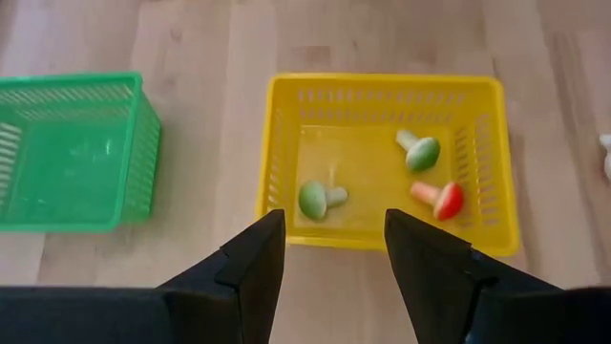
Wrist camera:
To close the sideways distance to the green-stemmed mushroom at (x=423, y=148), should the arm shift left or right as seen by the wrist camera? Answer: right
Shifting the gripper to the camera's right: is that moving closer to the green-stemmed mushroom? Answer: yes
